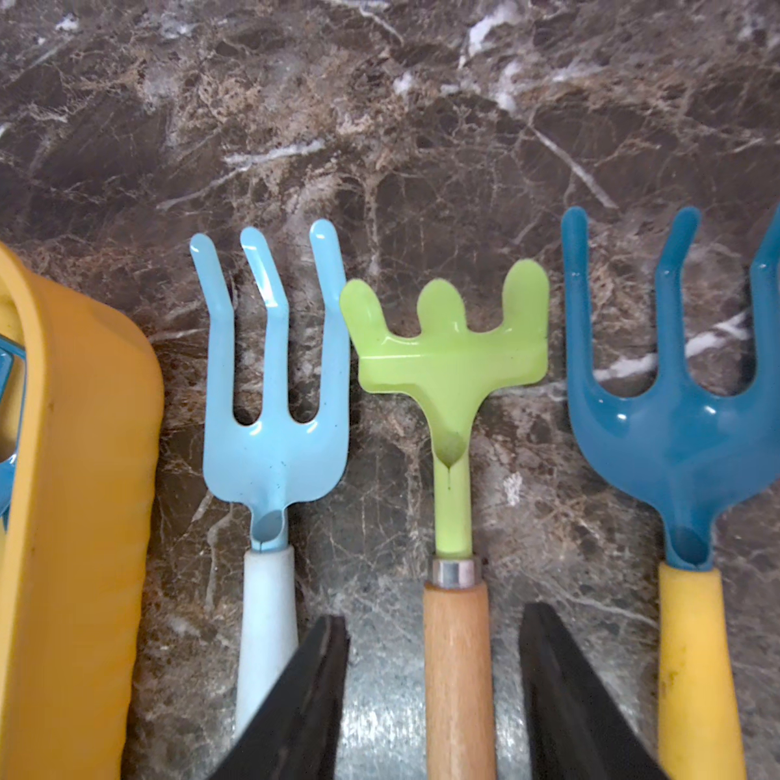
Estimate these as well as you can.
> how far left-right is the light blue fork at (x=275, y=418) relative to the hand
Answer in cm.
6.0 cm to the left
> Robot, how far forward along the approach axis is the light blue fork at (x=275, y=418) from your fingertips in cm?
approximately 8.9 cm
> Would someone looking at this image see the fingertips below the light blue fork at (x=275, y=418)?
yes
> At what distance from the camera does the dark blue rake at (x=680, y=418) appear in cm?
approximately 15.3 cm
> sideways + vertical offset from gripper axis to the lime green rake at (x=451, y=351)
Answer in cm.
1.0 cm to the right, then 2.7 cm up
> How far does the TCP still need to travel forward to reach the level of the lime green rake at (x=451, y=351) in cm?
approximately 9.0 cm
